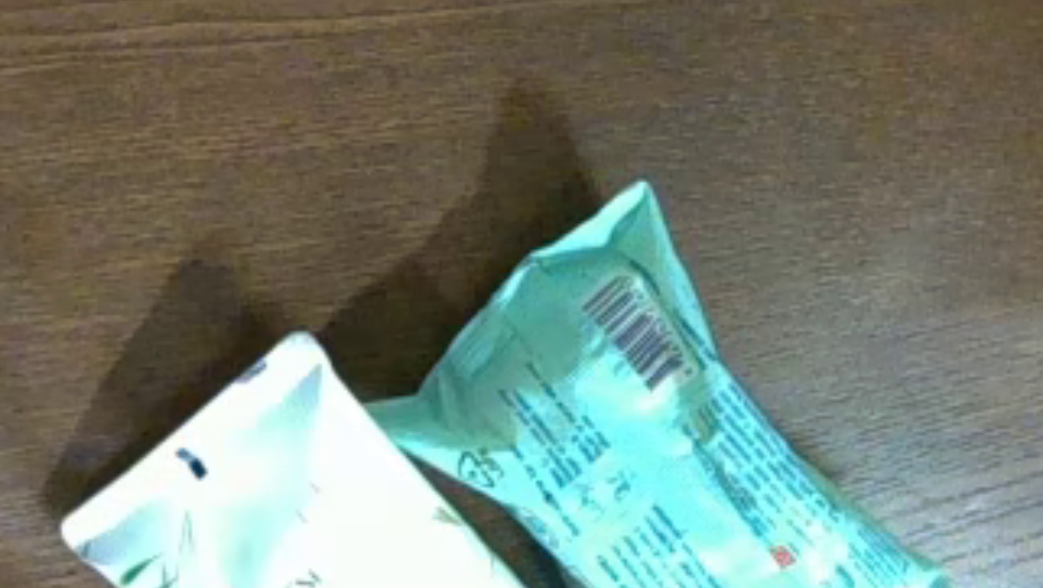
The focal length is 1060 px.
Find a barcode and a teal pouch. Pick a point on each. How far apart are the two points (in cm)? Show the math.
Barcode: pixel (625, 313), depth ≈ 22.0 cm
Teal pouch: pixel (579, 410), depth ≈ 21.5 cm
Offset across the image ≈ 2.2 cm
Depth offset = 22.0 - 21.5 = 0.5 cm
Distance = sqrt(offset across the image^2 + depth offset^2) = sqrt(2.2^2 + 0.5^2) = 2.3 cm
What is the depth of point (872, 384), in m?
0.261
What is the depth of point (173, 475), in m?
0.221
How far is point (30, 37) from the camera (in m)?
0.220
